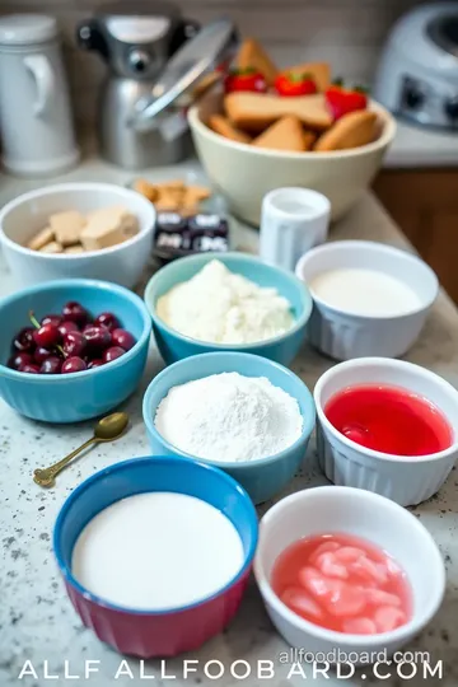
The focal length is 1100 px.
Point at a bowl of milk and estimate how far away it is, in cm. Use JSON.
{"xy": [155, 552], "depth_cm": 60.8}
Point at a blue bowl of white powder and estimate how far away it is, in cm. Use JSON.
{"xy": [233, 417], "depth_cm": 65.3}
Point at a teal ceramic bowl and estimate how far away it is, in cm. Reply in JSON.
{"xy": [246, 365], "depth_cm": 71.2}
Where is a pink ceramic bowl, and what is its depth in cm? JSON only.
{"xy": [173, 620], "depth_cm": 55.8}
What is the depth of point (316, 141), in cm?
92.2
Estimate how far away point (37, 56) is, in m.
0.98
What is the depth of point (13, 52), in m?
0.97
